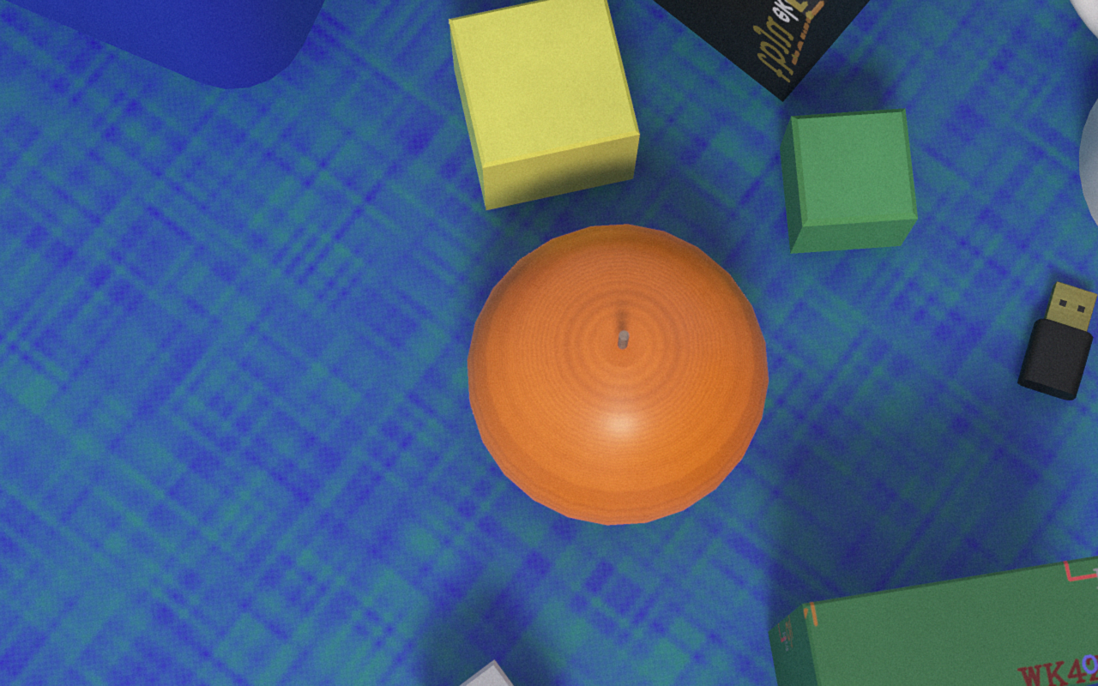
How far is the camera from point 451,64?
0.627 meters

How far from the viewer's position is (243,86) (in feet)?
2.047

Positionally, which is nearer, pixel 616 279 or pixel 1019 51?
pixel 616 279

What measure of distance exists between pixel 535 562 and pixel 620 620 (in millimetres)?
28

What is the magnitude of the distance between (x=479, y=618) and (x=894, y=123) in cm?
17.7

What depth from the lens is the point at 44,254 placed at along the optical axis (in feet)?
2.016

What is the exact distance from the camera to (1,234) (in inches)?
24.24

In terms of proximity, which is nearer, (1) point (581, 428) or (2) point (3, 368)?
(1) point (581, 428)

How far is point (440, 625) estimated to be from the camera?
0.592 metres

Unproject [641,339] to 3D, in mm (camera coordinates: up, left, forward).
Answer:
(1, -23, 535)

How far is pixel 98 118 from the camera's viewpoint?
623 mm

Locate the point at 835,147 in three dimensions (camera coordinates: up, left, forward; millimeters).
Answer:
(53, -78, 590)

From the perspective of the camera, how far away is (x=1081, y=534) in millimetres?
599

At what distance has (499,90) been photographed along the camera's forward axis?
0.580 m

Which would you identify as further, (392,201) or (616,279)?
(392,201)

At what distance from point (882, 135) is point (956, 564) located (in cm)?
12.0

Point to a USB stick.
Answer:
[1059,344]

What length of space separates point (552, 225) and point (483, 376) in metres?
0.079
